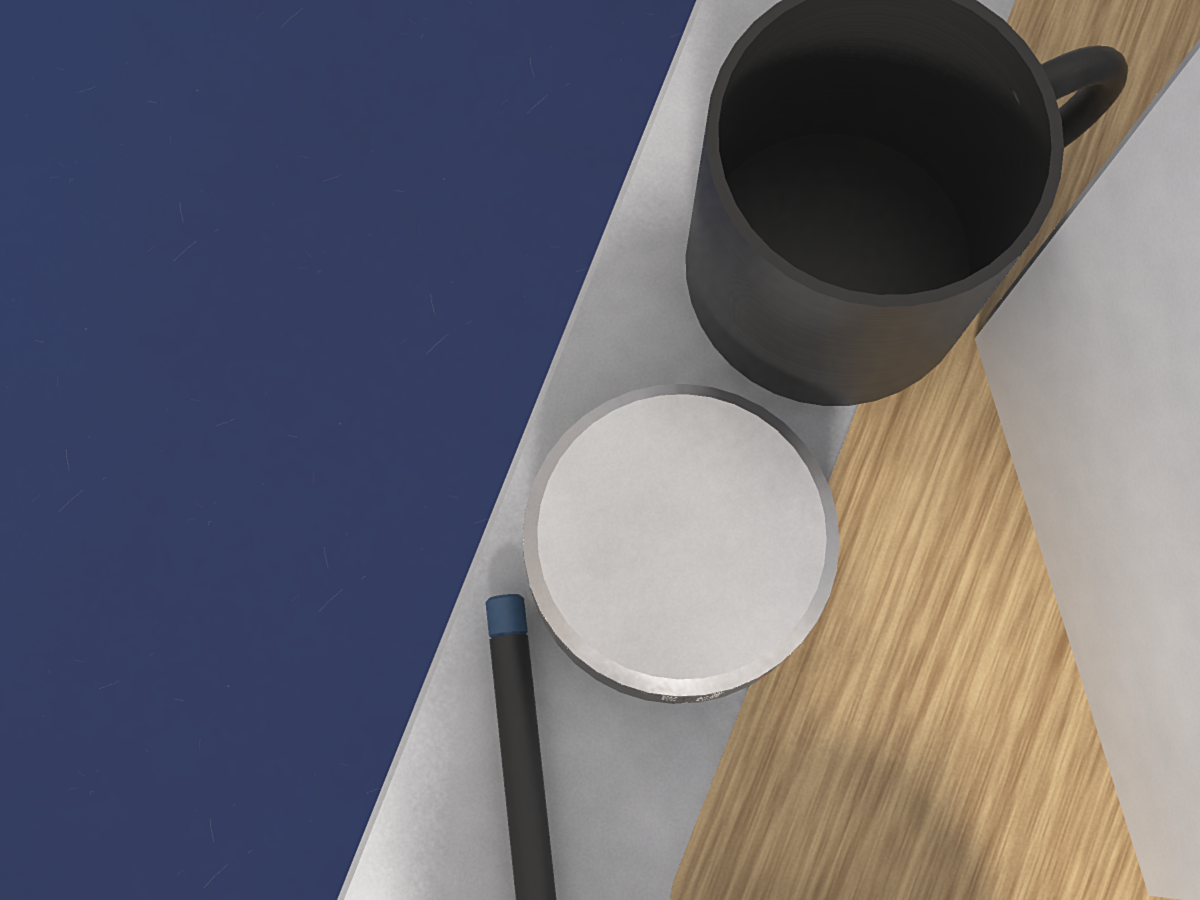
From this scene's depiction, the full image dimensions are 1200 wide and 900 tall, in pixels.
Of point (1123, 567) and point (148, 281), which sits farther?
point (148, 281)

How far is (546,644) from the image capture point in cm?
47.0

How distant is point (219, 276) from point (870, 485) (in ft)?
3.547

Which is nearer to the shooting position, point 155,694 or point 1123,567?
point 1123,567

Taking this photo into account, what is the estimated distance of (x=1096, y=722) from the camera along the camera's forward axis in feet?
1.522

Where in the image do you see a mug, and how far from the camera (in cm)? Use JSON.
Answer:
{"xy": [874, 186], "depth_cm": 49.7}

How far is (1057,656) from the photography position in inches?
18.48

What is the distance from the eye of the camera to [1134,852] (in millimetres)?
458

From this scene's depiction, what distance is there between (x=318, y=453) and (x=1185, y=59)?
116.8 centimetres

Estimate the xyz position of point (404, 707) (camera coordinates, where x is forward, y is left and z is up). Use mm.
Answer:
(1382, 163, -214)

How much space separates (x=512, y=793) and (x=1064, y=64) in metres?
0.240

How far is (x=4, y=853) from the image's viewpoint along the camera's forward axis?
1.355 m

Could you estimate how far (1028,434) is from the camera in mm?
462

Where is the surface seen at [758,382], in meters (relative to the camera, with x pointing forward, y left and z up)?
(0.484, -0.046, 0.020)

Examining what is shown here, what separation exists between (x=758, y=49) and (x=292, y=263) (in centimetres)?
109.6

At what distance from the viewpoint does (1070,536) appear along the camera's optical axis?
0.447m

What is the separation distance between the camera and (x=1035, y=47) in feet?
1.677

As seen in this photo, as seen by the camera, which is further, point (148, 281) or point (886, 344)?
point (148, 281)
